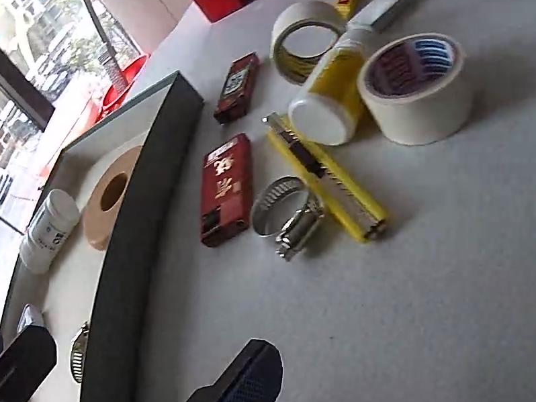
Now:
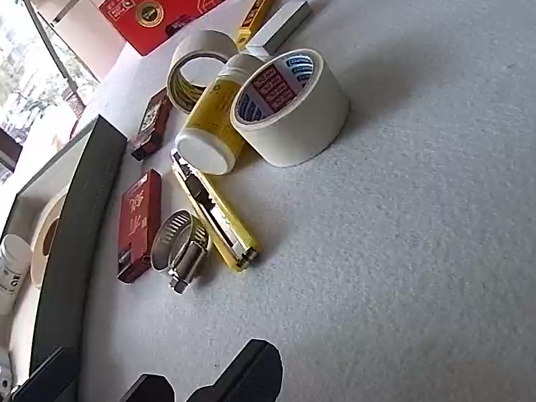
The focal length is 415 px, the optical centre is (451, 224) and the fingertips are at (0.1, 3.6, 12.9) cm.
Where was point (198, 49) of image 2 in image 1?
[311, 17]
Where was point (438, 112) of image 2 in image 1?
out of view
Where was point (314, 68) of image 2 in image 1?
[451, 52]
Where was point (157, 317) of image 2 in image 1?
[251, 285]
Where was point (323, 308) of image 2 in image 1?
[464, 285]
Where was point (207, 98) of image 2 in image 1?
[330, 67]
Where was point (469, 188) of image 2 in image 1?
out of view
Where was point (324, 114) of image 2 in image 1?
[458, 99]
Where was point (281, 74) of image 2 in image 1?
[407, 54]
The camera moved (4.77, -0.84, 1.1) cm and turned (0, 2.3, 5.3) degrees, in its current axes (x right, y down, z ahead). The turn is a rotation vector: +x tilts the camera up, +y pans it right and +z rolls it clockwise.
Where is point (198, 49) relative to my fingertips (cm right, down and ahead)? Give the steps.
Match in image 1: (311, 17)
Lens distortion: too large to triangulate
Depth ≈ 18.8 cm
Right of the camera ≈ -14.4 cm
Down from the camera ≈ -10.0 cm
Offset = (right, down, depth) − fingertips = (-14.4, -10.0, 18.8) − (0.1, 3.6, 12.9) = (-14.5, -13.6, 5.9) cm
Between the fingers? no
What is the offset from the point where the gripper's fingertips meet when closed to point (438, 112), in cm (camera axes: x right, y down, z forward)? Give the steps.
Match in image 1: out of view, so can't triangulate
Depth ≈ 17.5 cm
Right of the camera ≈ -0.6 cm
Down from the camera ≈ -4.9 cm
Offset = (right, down, depth) − fingertips = (-0.6, -4.9, 17.5) − (0.1, 3.6, 12.9) = (-0.7, -8.5, 4.6) cm
Between the fingers? no
